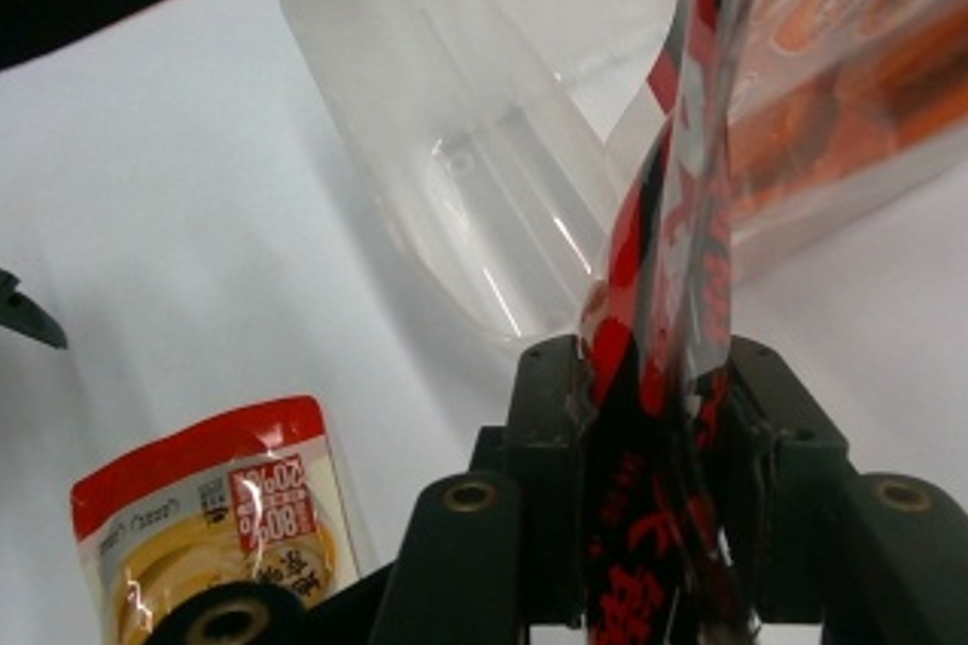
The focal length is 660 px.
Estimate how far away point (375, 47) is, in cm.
23.5
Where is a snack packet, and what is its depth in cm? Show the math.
Location: (208, 512)
Edges: (86, 568), (335, 487)
Apparent size = √((335 − 86)² + (568 − 487)²) = 262 px
Actual size ≈ 8.7 cm
Depth = focal length × actual size ÷ apparent size = 660 × 8.7 ÷ 262 = 21.9 cm
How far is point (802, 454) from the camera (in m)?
0.08
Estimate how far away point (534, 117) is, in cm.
28.5
